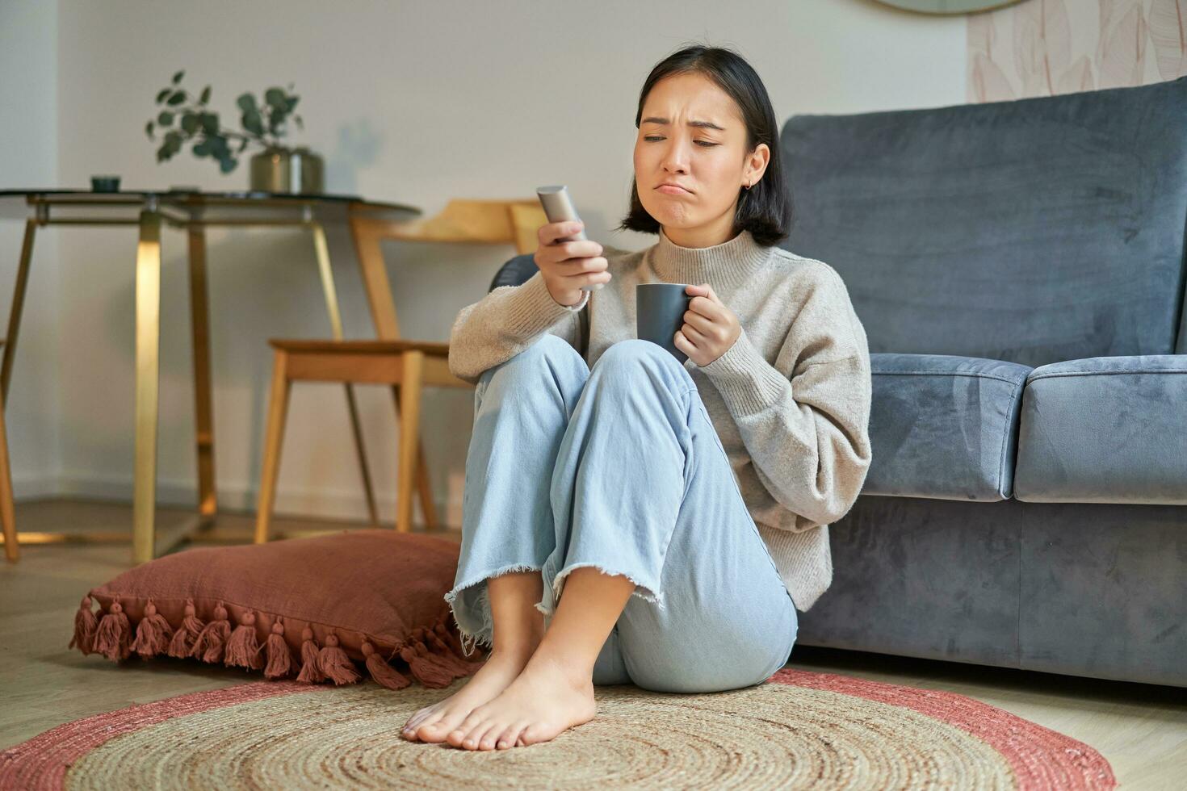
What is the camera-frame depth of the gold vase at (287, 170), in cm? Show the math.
Edges: (249, 169), (324, 171)
Real span across the line of sight ≈ 18.2 cm
Span in pixels = √((324 - 249)² + (171 - 169)²) = 75 px
Focal length ≈ 1220 px
Distance = focal length · real span / span in pixels = 1220 · 18.2 / 75 = 296.1 cm
